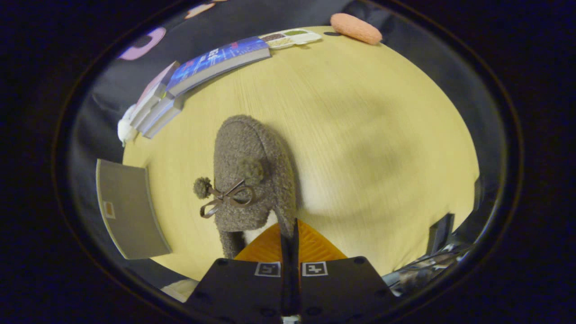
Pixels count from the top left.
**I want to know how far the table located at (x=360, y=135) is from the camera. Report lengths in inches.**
Looks like 7 inches.

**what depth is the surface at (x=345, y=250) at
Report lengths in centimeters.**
Its depth is about 16 centimeters.

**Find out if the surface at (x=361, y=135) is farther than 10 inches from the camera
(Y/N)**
N.

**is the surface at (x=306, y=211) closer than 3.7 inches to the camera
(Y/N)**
N.

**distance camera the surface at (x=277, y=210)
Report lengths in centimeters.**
Its depth is about 13 centimeters.

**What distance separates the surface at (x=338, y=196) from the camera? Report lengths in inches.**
Estimated at 7 inches.

